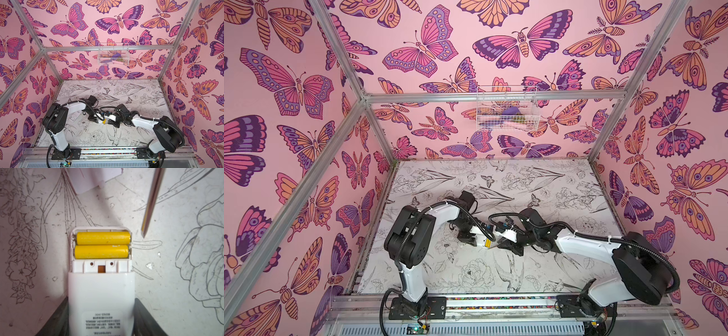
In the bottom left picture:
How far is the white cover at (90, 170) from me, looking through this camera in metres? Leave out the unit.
0.096
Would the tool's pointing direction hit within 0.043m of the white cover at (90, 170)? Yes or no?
No.
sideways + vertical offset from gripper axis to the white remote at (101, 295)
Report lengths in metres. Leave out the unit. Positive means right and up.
[0.001, 0.019]
